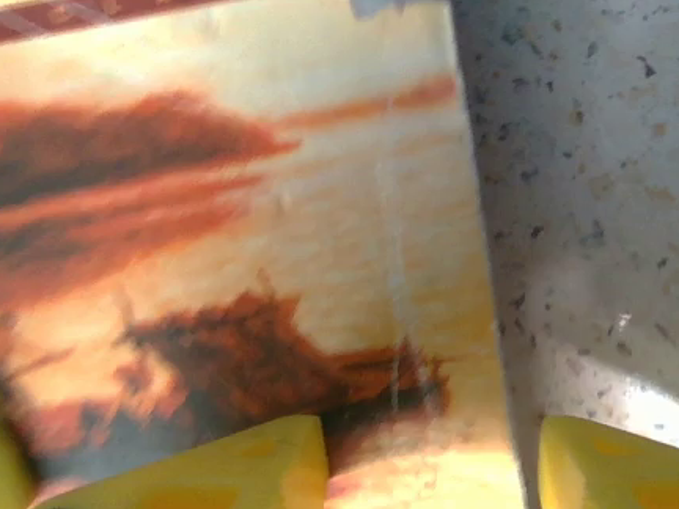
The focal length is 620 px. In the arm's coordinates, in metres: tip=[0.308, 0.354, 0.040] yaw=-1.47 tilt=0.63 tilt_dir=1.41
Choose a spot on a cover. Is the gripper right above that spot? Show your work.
Cover: at (198, 179)
Spot straight below the gripper: (429, 445)
Error right in the picture ≈ -0.026 m
Error up in the picture ≈ 0.041 m
Picture right, in the arm's axes = (cos(yaw), sin(yaw)) = (cos(-1.47), sin(-1.47)) = (0.101, -0.995)
Picture up, in the arm's axes = (-sin(yaw), cos(yaw)) = (0.995, 0.101)
Move = error right × picture right + error up × picture up = -0.026 × (0.101, -0.995) + 0.041 × (0.995, 0.101) = (0.038, 0.030) m
Target = tip + move = (0.308, 0.354) + (0.038, 0.030) = (0.346, 0.384) m
Distance to move = √(0.038² + 0.030²) = 0.048 m
Lined up (within 0.02 m)? 0.048 ≥ 0.02, so no
